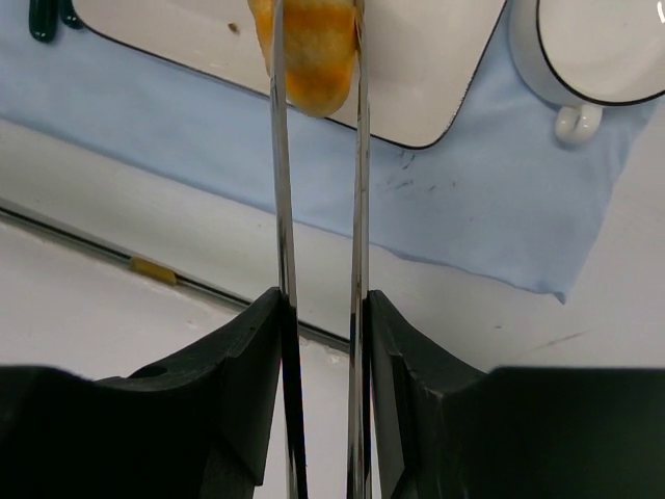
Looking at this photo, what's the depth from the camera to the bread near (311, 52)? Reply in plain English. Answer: The camera is 17.6 cm from the bread near (311, 52).
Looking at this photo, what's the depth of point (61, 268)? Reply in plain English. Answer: The camera is 32.2 cm from point (61, 268).
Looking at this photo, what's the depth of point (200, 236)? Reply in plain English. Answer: The camera is 31.4 cm from point (200, 236).
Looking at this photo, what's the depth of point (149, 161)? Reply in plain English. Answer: The camera is 29.9 cm from point (149, 161).
